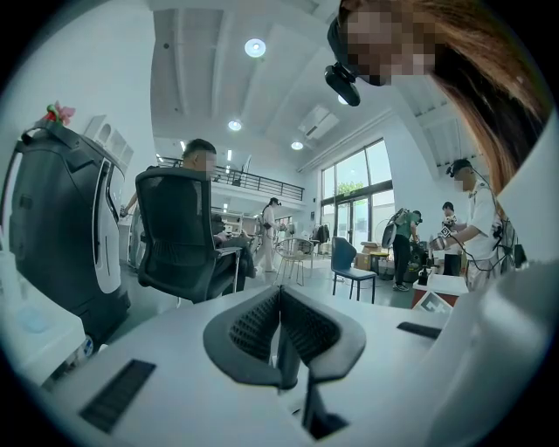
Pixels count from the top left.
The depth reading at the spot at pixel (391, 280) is 2.53m.
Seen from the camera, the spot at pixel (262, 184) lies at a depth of 6.84m.
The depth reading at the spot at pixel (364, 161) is 4.61m.
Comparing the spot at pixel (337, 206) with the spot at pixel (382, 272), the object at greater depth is the spot at pixel (337, 206).
